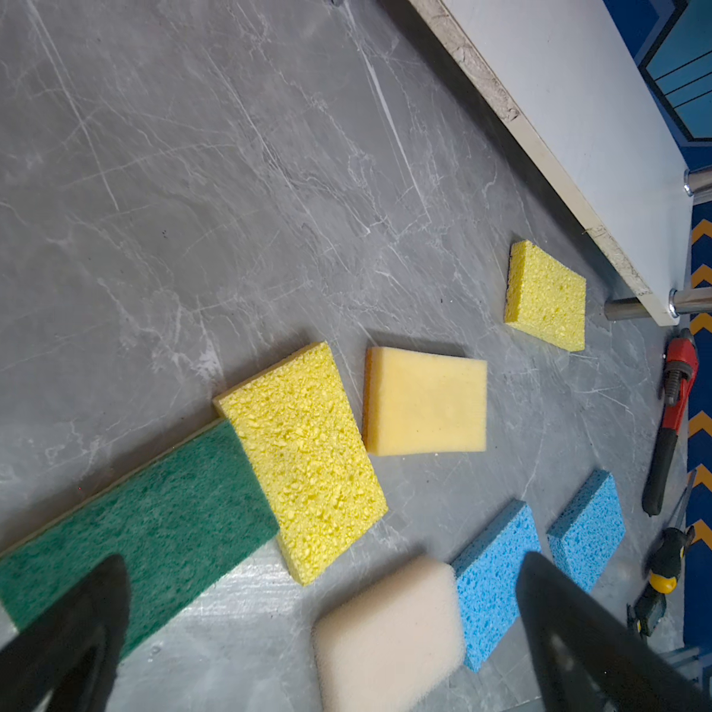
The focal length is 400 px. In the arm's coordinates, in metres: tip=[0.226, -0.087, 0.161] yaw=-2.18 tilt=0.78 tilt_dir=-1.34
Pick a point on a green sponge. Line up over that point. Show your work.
Green sponge: at (152, 523)
Going straight down, the gripper lands at: (188, 475)
Error right in the picture ~ -0.016 m
Error up in the picture ~ -0.019 m
Picture right, in the arm's axes = (cos(yaw), sin(yaw)) = (cos(-2.18), sin(-2.18)) = (-0.572, -0.820)
Picture up, in the arm's axes = (-sin(yaw), cos(yaw)) = (0.820, -0.572)
Move = error right * picture right + error up * picture up = -0.016 * (-0.572, -0.820) + (-0.019) * (0.820, -0.572) = (-0.006, 0.024) m
Target = tip + move = (0.226, -0.087) + (-0.006, 0.024) = (0.220, -0.063) m
Distance to move = sqrt((-0.006)**2 + 0.024**2) = 0.025 m
Lined up already (within 0.02 m)? 0.025 >= 0.02, so no
